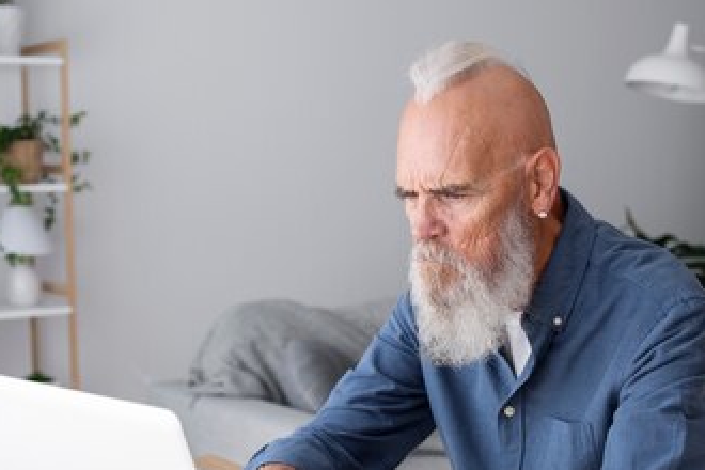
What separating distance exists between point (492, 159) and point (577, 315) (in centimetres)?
22

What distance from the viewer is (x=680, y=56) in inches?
177

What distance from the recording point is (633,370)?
1.53 m

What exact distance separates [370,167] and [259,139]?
46 cm

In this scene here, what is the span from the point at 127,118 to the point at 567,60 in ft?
6.18

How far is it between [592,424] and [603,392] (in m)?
0.04

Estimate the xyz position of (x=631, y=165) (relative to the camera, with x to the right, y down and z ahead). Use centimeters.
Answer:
(114, -29, 578)

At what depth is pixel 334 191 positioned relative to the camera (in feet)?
16.4

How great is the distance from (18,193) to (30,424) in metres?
2.83

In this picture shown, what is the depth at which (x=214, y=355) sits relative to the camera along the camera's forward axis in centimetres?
393

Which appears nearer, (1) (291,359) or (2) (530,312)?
(2) (530,312)

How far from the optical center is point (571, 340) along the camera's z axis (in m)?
1.65

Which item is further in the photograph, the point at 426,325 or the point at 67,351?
the point at 67,351

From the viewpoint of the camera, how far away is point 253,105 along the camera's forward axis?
480 centimetres

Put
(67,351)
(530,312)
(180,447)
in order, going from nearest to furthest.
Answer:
1. (180,447)
2. (530,312)
3. (67,351)

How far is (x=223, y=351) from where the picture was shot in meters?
3.91

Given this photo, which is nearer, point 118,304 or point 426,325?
point 426,325

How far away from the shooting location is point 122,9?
14.9 ft

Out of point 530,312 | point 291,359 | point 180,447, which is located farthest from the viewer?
point 291,359

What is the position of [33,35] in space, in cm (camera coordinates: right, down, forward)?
(-97, -60, 438)

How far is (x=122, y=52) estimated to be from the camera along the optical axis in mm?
4545

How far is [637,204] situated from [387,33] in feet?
4.64

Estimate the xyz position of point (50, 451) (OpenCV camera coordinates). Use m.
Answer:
(-0.28, 0.20, 1.29)
